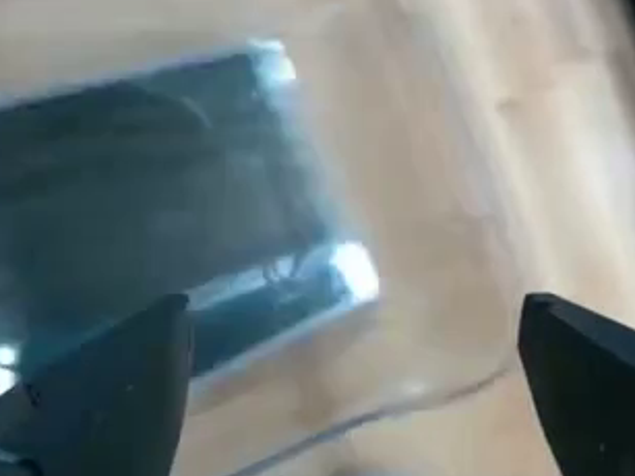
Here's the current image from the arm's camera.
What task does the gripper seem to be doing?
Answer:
Reaching toward a dark, shiny rectangular item
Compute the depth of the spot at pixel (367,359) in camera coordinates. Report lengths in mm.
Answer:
306
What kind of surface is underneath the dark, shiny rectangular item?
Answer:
The dark, shiny item is above a light wooden surface.
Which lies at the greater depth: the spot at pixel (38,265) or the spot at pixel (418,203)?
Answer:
spot at pixel (418,203)
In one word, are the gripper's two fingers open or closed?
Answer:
Open
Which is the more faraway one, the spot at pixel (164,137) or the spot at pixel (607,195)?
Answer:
spot at pixel (607,195)
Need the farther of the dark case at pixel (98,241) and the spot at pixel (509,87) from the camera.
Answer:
spot at pixel (509,87)
